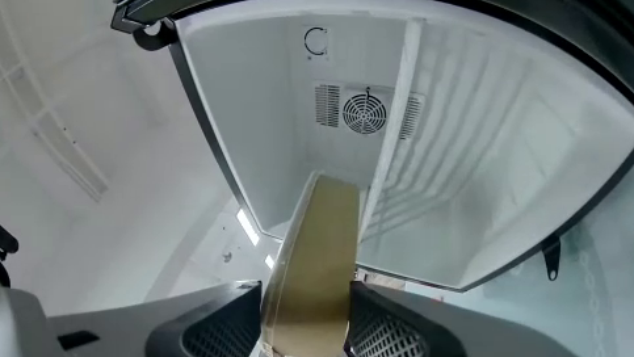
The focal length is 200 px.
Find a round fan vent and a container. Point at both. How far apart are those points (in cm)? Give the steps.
Round fan vent: pixel (364, 112), depth ≈ 33.6 cm
Container: pixel (314, 261), depth ≈ 11.0 cm
Offset across the image ≈ 20.1 cm
Depth offset = 33.6 - 11.0 = 22.6 cm
Distance = √(offset across the image² + depth offset²) = √(20.1² + 22.6²) = 30.2 cm
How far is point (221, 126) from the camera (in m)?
0.216
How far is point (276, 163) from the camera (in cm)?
35.8
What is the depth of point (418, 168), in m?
0.389
